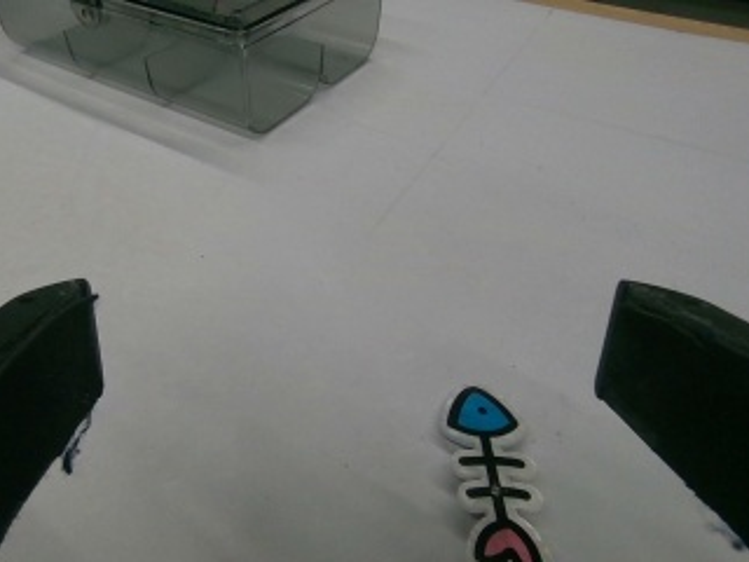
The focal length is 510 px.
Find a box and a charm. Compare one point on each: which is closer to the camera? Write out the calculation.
Box: at (235, 59), depth ~ 20.7 cm
Charm: at (480, 427), depth ~ 12.9 cm
Comparison: 12.9 < 20.7
Closer to the camera: charm
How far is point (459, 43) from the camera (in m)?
0.313
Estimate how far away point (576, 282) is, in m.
0.172
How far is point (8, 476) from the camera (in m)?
0.063
